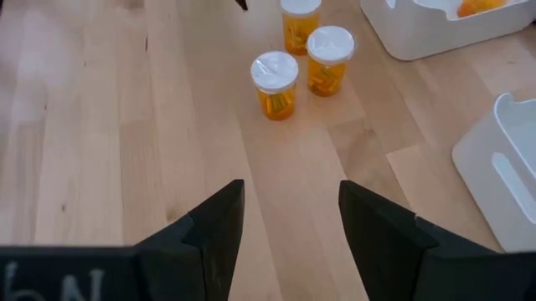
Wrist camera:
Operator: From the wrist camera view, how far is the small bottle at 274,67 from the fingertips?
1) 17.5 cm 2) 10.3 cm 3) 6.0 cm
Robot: 1
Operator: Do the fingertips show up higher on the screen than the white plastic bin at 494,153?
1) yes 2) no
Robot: 2
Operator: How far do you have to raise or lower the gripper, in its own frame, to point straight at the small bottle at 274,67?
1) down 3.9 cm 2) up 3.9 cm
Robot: 2
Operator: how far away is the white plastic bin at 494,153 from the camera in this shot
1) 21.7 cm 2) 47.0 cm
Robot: 1
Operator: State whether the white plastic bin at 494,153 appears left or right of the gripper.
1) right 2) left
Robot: 1
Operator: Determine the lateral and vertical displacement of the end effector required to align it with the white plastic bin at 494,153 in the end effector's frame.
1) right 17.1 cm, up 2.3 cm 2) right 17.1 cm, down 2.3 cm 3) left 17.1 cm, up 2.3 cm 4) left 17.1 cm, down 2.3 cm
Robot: 2
